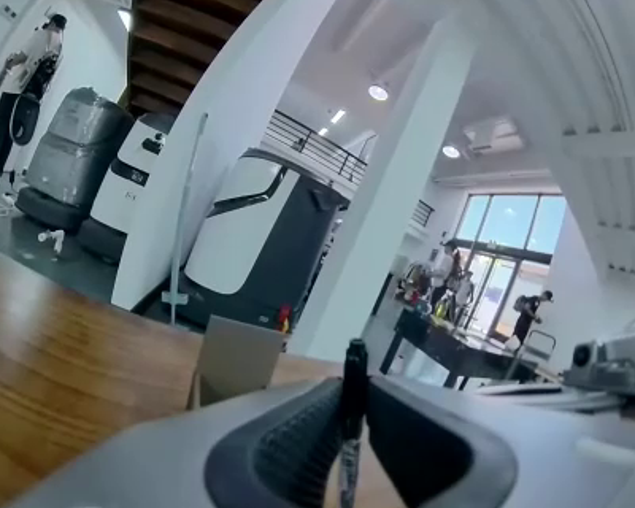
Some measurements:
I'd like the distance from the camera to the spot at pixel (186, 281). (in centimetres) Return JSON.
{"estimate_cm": 128.5}
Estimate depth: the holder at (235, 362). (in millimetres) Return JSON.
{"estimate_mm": 237}
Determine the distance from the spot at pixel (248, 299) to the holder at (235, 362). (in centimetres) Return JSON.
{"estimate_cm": 109.4}
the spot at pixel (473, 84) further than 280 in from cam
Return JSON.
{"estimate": false}
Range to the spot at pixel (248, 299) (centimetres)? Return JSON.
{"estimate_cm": 128.4}
